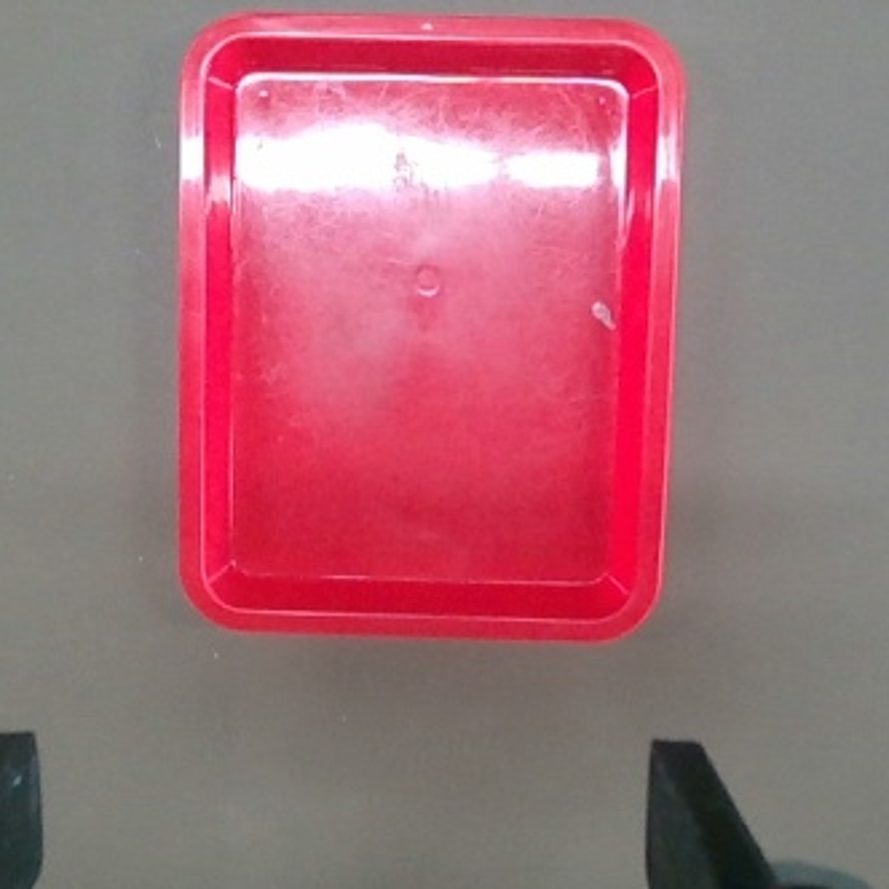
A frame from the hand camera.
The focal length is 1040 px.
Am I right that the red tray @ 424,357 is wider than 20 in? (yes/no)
No.
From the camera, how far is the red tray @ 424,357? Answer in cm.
That's 58.3 cm.
